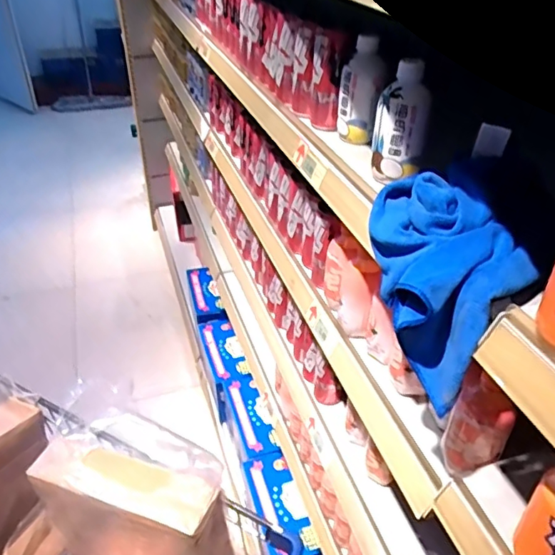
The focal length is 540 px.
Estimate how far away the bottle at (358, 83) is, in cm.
74.9
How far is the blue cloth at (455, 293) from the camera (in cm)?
52.8
